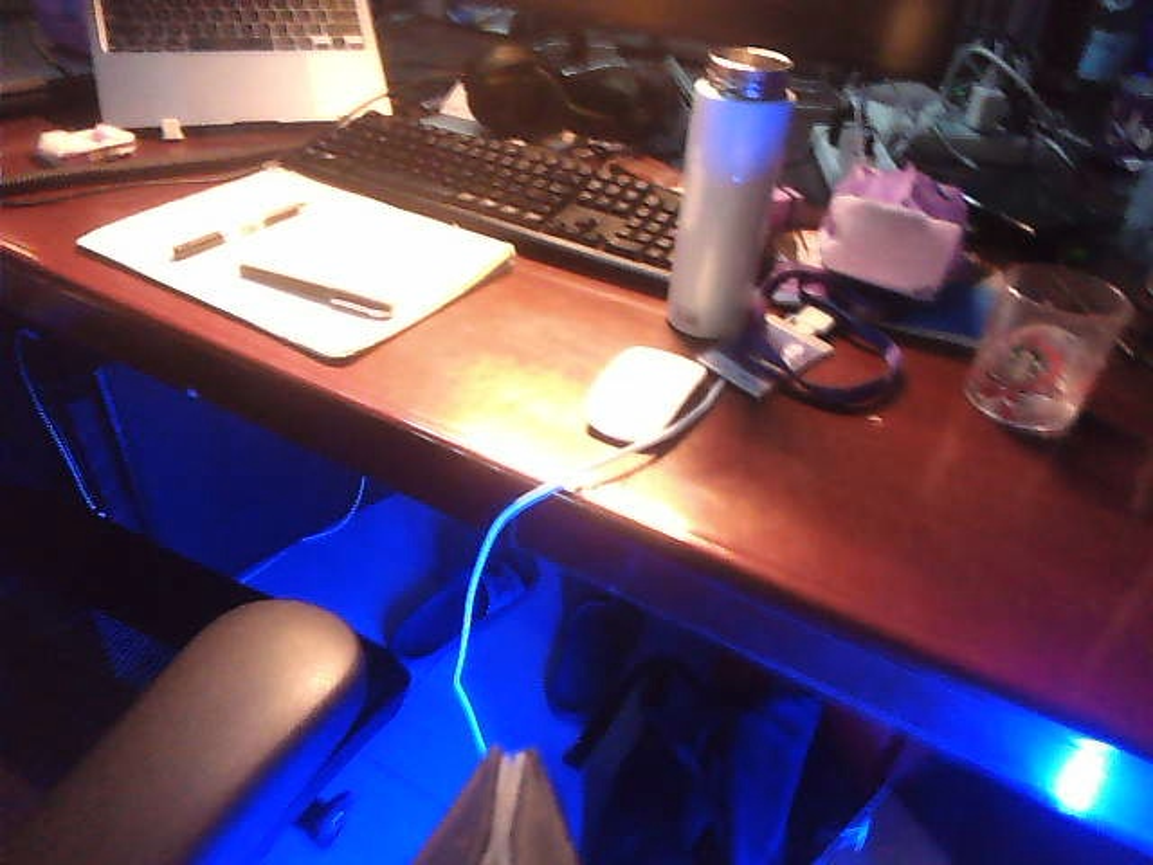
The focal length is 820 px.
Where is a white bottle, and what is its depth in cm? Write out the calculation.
Location: (743, 100)
Endpoints: (711, 337), (750, 48)
Size in the image = √((750 − 711)² + (337 − 48)²) = 292 px
Real size ≈ 20.3 cm
Distance = focal length × real size / size in the image = 820 × 20.3 / 292 = 57.0 cm
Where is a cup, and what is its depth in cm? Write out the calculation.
Location: (1054, 325)
Endpoints: (1019, 429), (1077, 270)
Size in the image = √((1077 − 1019)² + (429 − 270)²) = 169 px
Real size ≈ 11.7 cm
Distance = focal length × real size / size in the image = 820 × 11.7 / 169 = 56.8 cm
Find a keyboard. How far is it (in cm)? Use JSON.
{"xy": [606, 220], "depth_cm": 74.8}
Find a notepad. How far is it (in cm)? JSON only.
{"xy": [346, 242], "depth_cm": 71.1}
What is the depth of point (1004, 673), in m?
0.399
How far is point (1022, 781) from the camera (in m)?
0.412
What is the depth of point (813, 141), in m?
0.976
